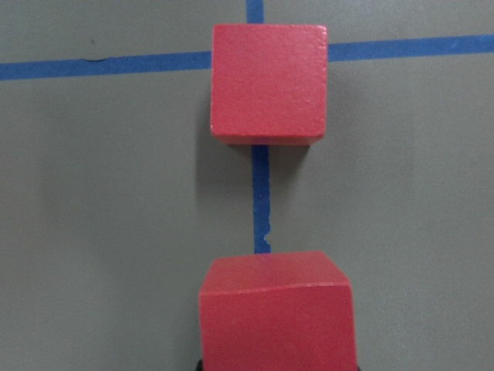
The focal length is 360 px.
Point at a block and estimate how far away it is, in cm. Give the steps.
Location: (270, 67)
Endpoints: (212, 83), (326, 85)
Span in the image = √((326 − 212)² + (85 − 83)²) = 114 px
True span ≈ 5.1 cm
Depth = focal length × true span ÷ span in the image = 360 × 5.1 ÷ 114 = 16.1 cm
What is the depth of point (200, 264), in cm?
21.1
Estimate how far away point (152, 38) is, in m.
0.21
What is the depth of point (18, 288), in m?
0.22
